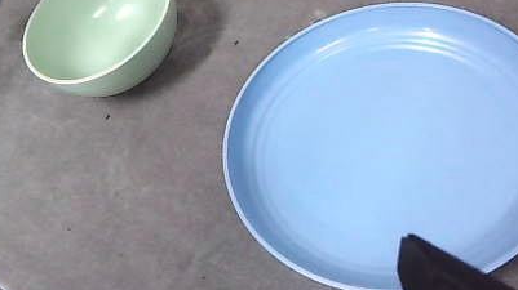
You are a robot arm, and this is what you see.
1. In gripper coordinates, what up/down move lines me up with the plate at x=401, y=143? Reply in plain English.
Move 7.8 cm down.
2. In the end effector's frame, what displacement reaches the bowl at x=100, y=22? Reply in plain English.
You'd move 7.8 cm left, 4.2 cm down and 42.7 cm forward.
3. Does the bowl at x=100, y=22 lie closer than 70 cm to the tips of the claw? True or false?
True
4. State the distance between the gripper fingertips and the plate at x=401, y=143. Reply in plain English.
Roughly 28.1 cm.
